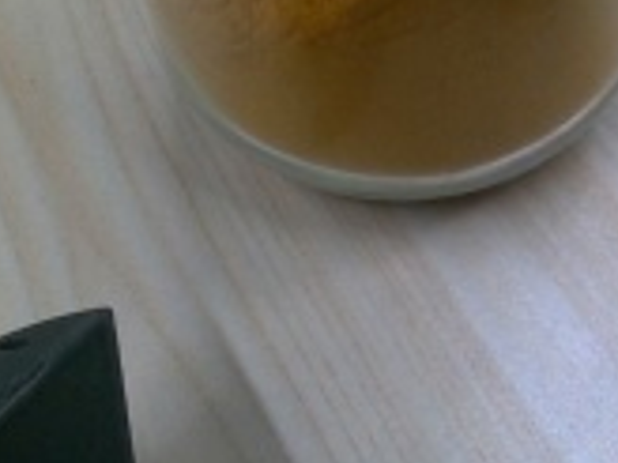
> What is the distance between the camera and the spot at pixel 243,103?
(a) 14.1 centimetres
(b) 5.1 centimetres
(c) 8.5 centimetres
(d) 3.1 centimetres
(a)
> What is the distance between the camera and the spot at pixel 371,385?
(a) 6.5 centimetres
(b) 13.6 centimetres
(b)
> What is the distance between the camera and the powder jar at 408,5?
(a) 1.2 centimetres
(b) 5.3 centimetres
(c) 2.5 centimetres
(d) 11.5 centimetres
(d)
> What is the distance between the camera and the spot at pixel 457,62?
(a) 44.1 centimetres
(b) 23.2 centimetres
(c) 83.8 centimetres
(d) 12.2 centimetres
(d)
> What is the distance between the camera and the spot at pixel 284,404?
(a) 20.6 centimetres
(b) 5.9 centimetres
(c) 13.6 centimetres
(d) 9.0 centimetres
(c)
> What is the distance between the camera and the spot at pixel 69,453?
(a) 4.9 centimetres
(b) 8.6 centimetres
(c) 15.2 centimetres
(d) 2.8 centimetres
(b)
